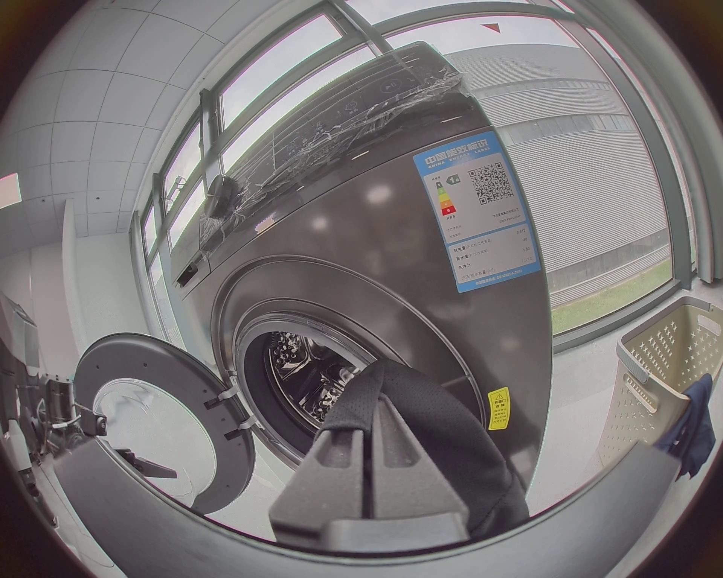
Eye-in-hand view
Between the spot at pixel (312, 224) and the spot at pixel (519, 401), what's the distance? Measure in inches. A rough figure will do. Digits only. 10
Please compare the spot at pixel (470, 228) and the spot at pixel (312, 224) and say which is nearer to the camera. spot at pixel (470, 228)
Could you tell me how far apart the spot at pixel (382, 181) and the spot at pixel (324, 171) really are? Measure in inches. A rough figure will do. Digits only. 2
Under 3.9 inches from the camera, the spot at pixel (519, 401)? No
From the viewpoint of this shot, is the spot at pixel (296, 464) under 31 inches away? Yes
Tell me the distance from the viewpoint to the spot at pixel (456, 342). Measure in inches. A rough figure will do. Digits only. 6
